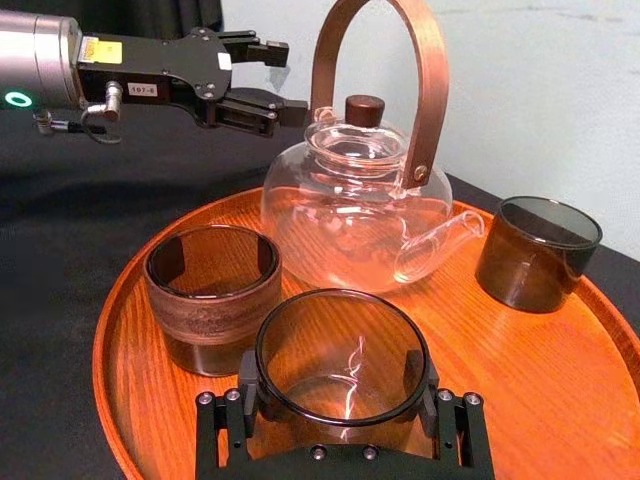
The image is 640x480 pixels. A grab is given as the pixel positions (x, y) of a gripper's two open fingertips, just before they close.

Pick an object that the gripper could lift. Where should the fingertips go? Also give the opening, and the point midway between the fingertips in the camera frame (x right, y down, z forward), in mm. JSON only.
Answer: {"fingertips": [[474, 231], [602, 275]], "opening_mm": 88, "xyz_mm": [154, 4, 285]}

